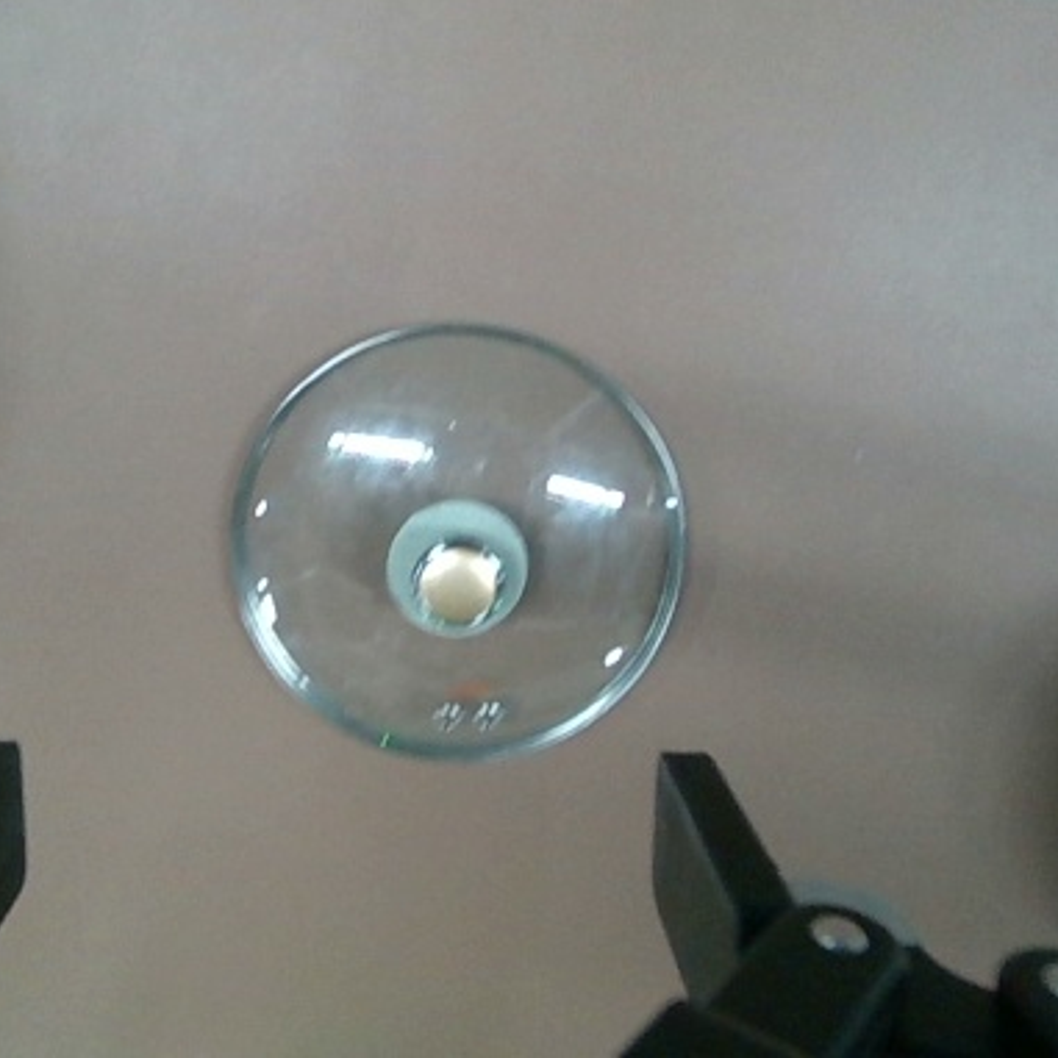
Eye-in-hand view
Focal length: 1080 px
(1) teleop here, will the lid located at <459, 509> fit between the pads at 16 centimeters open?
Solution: nope
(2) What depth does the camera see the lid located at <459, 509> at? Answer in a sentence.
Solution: The z-distance from the camera to the lid located at <459, 509> is 547 millimeters.
